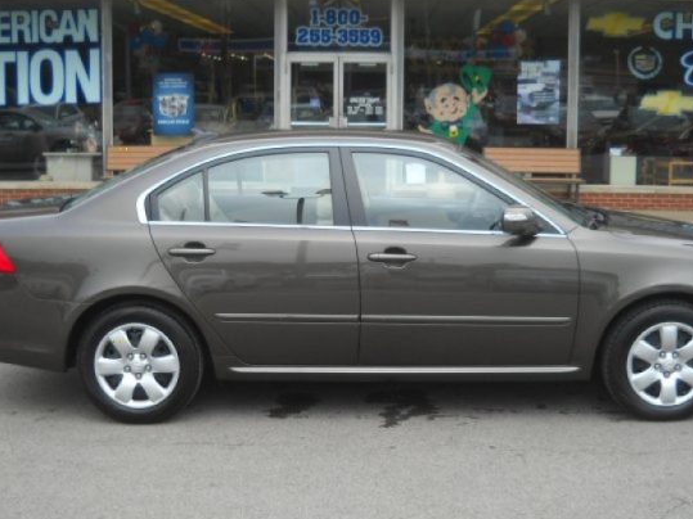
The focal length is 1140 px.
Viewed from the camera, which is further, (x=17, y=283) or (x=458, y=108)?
(x=458, y=108)

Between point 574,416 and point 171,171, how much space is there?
2.64 metres

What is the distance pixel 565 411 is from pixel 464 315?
913 mm

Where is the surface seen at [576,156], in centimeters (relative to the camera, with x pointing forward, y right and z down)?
(1516, 307, -138)

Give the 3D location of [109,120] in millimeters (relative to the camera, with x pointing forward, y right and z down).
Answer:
(15734, -3243, -1912)

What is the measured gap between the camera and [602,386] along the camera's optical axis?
6.96m

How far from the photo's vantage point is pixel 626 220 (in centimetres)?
680

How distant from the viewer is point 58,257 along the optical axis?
619 cm

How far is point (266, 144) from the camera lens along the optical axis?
21.0 ft

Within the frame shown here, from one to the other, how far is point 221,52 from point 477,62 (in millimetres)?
3477

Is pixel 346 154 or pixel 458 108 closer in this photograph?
pixel 346 154

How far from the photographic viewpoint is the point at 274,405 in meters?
6.68

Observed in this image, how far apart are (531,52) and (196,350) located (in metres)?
10.3

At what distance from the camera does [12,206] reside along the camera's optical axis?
6.83m

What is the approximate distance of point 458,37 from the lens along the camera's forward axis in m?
15.4

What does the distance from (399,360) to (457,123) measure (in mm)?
9808

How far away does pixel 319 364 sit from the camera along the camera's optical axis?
6.25m

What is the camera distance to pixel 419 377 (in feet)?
20.5

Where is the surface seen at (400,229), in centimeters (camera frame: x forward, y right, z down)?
(620, 29, -16)

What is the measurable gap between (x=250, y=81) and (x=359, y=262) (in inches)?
392

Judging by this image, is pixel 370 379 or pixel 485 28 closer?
pixel 370 379
